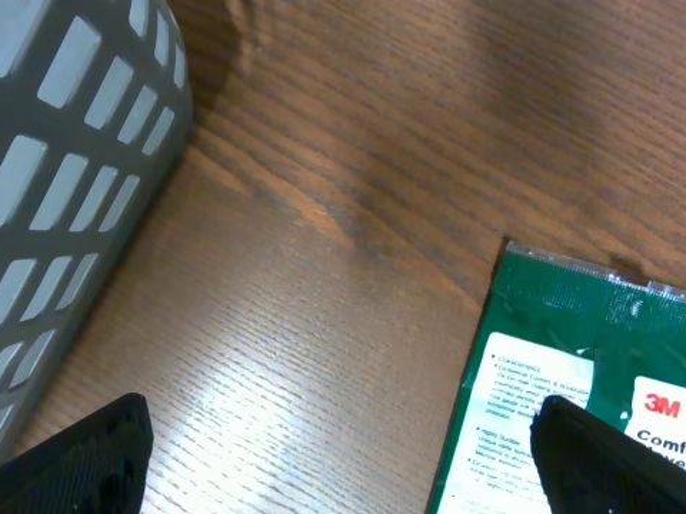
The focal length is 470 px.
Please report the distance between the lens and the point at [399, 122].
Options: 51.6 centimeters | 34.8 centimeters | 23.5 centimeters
23.5 centimeters
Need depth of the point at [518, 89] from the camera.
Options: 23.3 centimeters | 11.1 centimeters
23.3 centimeters
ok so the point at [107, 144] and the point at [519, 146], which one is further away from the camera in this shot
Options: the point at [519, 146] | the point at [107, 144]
the point at [519, 146]
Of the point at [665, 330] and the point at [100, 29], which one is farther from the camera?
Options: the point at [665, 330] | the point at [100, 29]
the point at [665, 330]
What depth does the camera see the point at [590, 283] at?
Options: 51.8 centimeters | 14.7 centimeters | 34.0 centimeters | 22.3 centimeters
22.3 centimeters
